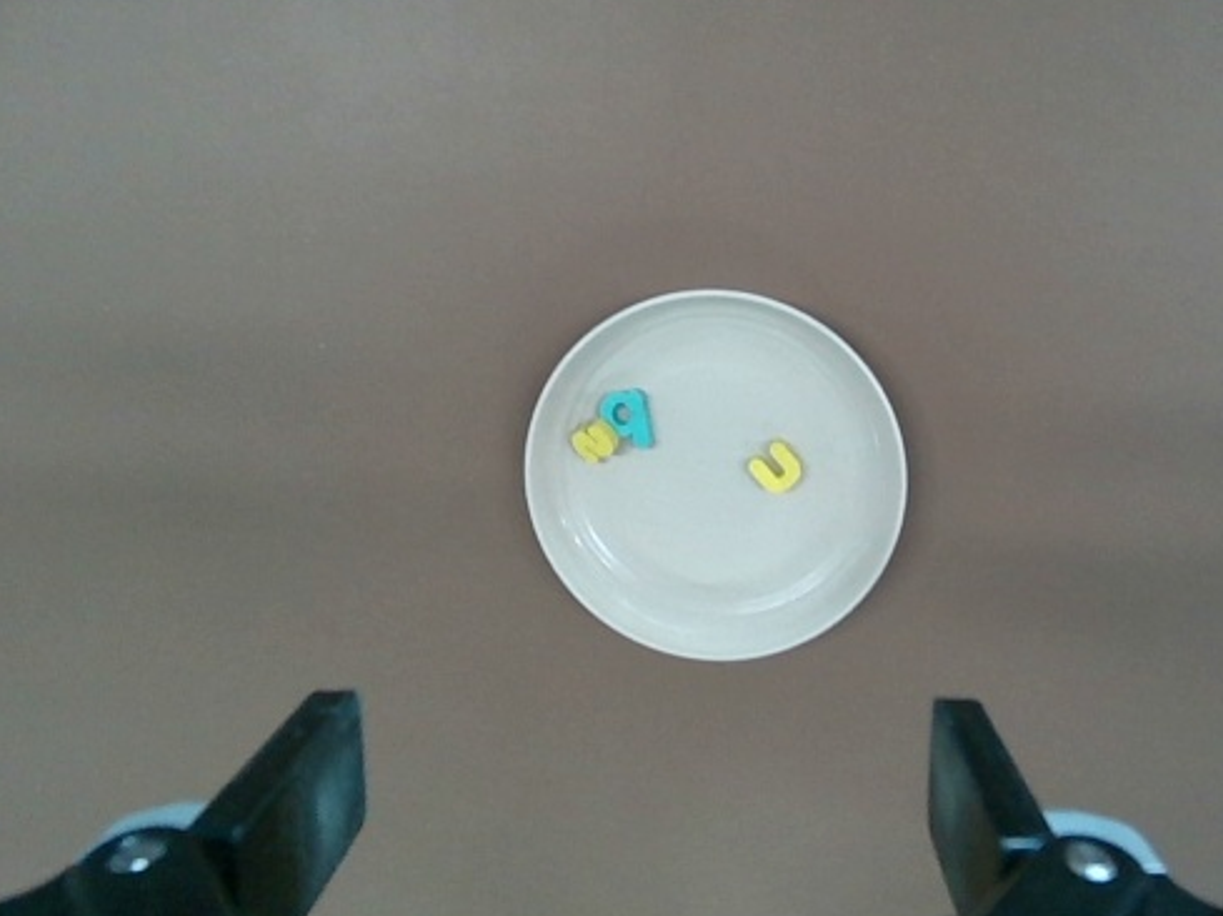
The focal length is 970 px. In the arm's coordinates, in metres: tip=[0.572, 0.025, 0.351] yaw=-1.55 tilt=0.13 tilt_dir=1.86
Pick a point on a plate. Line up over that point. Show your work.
Plate: pixel (704, 564)
Spot straight below the gripper: (777, 380)
Error right in the image ≈ -0.041 m
Error up in the image ≈ -0.103 m
Image right, in the arm's axes = (cos(yaw), sin(yaw)) = (cos(-1.55), sin(-1.55)) = (0.021, -1.000)
Image up, in the arm's axes = (-sin(yaw), cos(yaw)) = (1.000, 0.021)
Move = error right × image right + error up × image up = -0.041 × (0.021, -1.000) + (-0.103) × (1.000, 0.021) = (-0.104, 0.039) m
Target = tip + move = (0.572, 0.025) + (-0.104, 0.039) = (0.468, 0.064) m
Length of the move = √((-0.104)² + 0.039²) = 0.111 m
Lined up before the move (within 0.02 m)? 0.111 ≥ 0.02, so no
